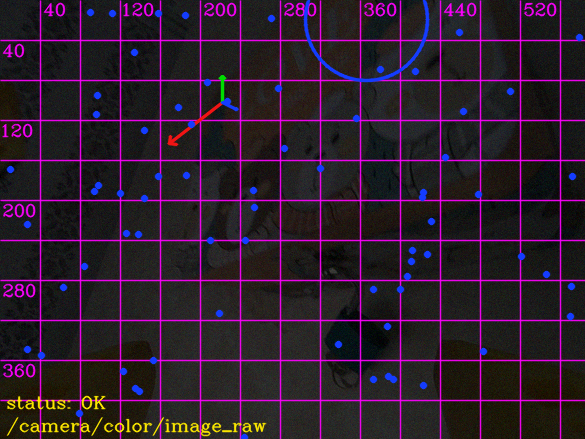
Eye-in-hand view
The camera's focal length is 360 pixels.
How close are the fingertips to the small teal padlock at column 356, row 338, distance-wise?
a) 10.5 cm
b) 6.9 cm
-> b
